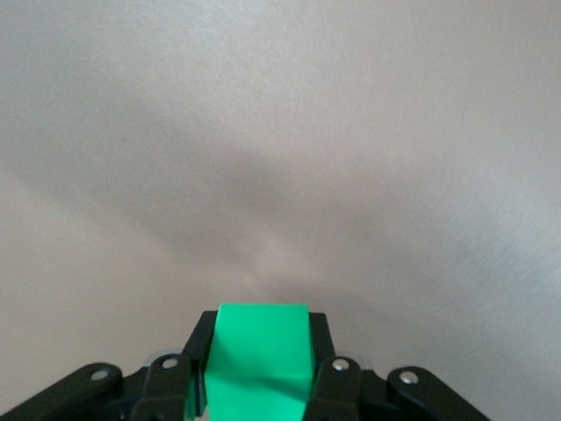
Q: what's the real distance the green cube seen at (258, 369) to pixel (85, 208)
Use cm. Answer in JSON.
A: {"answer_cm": 15.6}
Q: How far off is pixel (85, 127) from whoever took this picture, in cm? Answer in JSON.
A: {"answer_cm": 21.0}
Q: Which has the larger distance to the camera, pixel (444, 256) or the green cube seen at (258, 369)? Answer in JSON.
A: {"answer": "pixel (444, 256)"}
